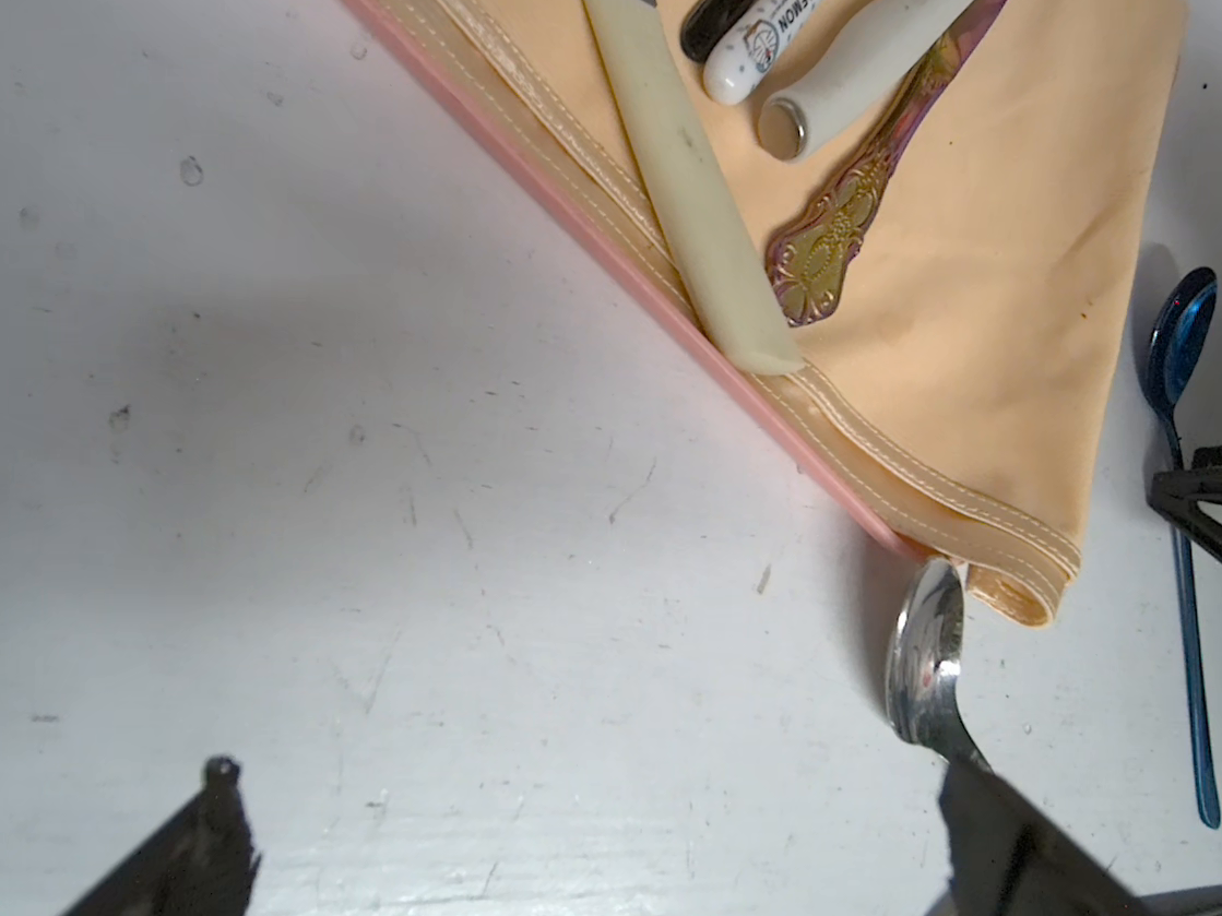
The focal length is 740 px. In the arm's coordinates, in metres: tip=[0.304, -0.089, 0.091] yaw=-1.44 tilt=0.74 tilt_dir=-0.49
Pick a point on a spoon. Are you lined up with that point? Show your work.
Spoon: pixel (1188, 311)
Going straight down, the gripper lands at: (432, 671)
Offset right in the picture ≈ 0.302 m
Offset up in the picture ≈ 0.102 m
Picture right, in the arm's axes = (cos(yaw), sin(yaw)) = (cos(-1.44), sin(-1.44)) = (0.130, -0.991)
Picture up, in the arm's axes = (-sin(yaw), cos(yaw)) = (0.991, 0.130)
Move = offset right × picture right + offset up × picture up = 0.302 × (0.130, -0.991) + 0.102 × (0.991, 0.130) = (0.140, -0.286) m
Target = tip + move = (0.304, -0.089) + (0.140, -0.286) = (0.444, -0.375) m
Length of the move = √(0.140² + (-0.286)²) = 0.318 m
Lined up (within 0.02 m)? 0.318 ≥ 0.02, so no
